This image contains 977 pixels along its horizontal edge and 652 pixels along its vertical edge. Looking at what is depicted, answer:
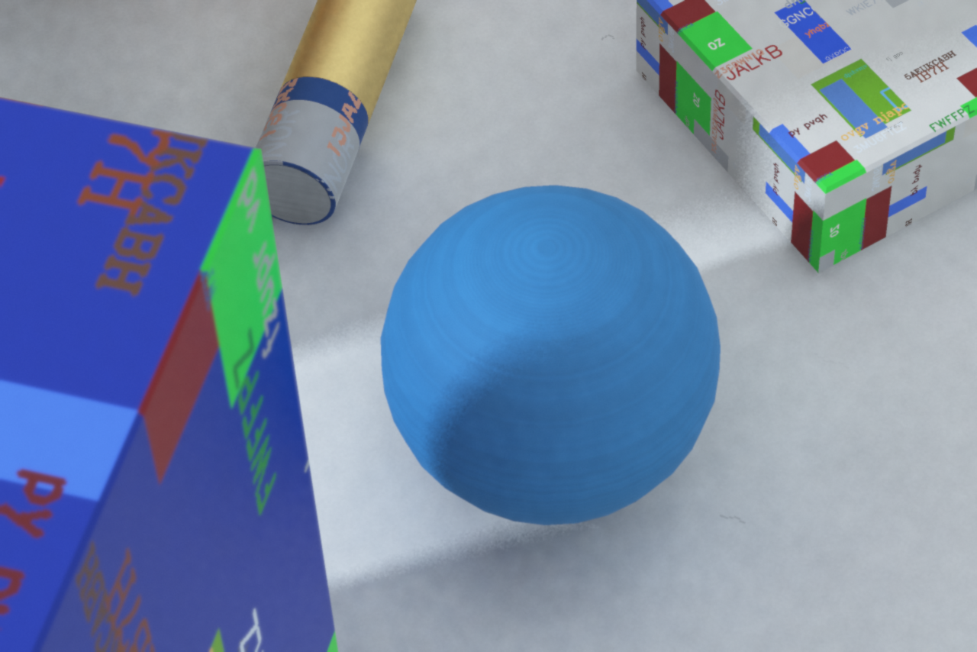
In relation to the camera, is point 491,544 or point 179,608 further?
point 491,544

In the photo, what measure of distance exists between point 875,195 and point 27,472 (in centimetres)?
27.0

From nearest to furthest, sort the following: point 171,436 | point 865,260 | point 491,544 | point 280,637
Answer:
point 171,436 < point 280,637 < point 491,544 < point 865,260

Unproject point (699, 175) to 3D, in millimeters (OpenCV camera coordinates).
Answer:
(47, -33, 631)

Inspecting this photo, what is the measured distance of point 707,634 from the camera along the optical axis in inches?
22.06

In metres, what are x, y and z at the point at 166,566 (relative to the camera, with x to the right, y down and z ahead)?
(-0.046, 0.034, 0.408)

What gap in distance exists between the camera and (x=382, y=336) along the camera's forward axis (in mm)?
558

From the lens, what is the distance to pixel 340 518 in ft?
1.903

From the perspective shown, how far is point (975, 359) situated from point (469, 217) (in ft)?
0.394

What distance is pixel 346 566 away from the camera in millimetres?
573

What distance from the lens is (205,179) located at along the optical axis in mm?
408

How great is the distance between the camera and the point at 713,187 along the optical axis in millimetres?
629

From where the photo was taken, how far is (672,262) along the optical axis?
1.788 feet

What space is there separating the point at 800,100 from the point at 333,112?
101 millimetres

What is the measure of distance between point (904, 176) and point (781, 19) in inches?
1.80

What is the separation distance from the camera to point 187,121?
2.121 feet

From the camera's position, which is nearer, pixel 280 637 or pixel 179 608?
pixel 179 608

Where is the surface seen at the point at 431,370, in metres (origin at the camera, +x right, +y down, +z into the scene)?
(-0.011, 0.008, 0.537)

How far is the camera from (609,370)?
53.0cm

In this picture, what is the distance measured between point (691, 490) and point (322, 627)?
10.4cm

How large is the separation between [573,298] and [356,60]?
0.122 m

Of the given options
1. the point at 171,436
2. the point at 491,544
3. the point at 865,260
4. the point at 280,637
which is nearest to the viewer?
the point at 171,436

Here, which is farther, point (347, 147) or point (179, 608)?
point (347, 147)
